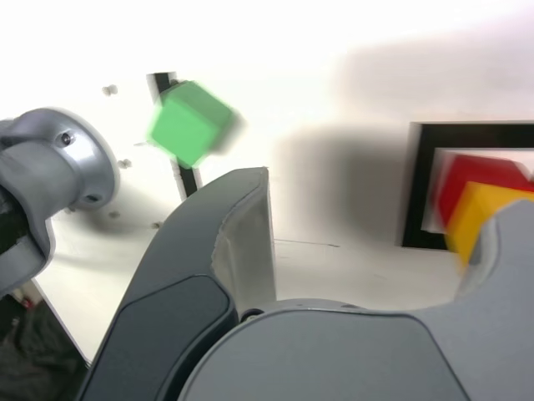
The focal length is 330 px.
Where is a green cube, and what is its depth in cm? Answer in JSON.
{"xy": [192, 121], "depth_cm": 21.2}
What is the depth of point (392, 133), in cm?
22.3
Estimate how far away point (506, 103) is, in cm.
19.6
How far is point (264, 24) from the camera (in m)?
0.207
